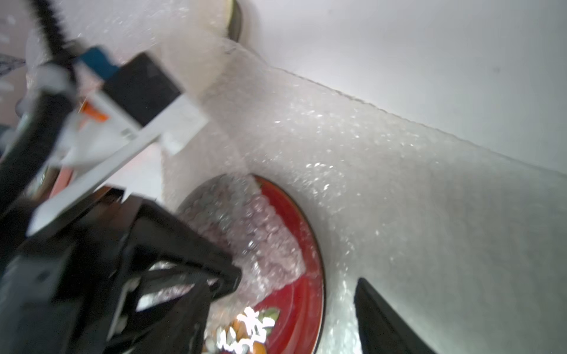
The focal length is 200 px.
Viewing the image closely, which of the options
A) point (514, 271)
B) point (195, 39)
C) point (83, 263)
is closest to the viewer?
point (83, 263)

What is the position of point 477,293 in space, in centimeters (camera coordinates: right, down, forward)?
(11.8, 6.6, 12.0)

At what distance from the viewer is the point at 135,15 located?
11.02 inches

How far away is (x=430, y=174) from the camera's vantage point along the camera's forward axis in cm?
14.2

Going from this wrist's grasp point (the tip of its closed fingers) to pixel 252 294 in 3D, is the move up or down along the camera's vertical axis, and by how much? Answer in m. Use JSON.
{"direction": "down", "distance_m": 0.037}

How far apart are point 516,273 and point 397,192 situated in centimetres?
7.3

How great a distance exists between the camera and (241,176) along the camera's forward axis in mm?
193

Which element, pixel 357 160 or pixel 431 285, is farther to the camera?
pixel 357 160

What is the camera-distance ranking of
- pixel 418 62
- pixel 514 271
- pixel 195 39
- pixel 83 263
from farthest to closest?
pixel 195 39 → pixel 418 62 → pixel 514 271 → pixel 83 263

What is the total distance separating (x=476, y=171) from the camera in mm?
133

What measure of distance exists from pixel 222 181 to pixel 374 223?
0.450 ft

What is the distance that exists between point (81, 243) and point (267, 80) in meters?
0.20

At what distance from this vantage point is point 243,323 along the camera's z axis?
0.514 ft

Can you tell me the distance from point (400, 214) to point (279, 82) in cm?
16.3

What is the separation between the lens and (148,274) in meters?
0.11

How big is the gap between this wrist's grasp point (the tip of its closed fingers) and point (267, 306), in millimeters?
75

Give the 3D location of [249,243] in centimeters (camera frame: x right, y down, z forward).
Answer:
(-2.6, 5.2, 16.2)

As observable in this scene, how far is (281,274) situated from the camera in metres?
0.15

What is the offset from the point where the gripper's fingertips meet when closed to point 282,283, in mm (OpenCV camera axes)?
(0, 27, 58)

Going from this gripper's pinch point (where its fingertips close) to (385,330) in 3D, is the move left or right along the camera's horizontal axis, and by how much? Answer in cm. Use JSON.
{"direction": "right", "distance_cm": 3.5}

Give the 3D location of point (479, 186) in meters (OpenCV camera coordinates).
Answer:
(0.131, 0.007, 0.131)

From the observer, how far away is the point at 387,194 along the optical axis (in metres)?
0.15

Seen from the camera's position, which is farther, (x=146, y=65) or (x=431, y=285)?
(x=431, y=285)

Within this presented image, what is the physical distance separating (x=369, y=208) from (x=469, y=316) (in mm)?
79

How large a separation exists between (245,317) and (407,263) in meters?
0.13

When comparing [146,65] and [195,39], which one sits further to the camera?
[195,39]

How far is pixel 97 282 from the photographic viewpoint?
0.09 m
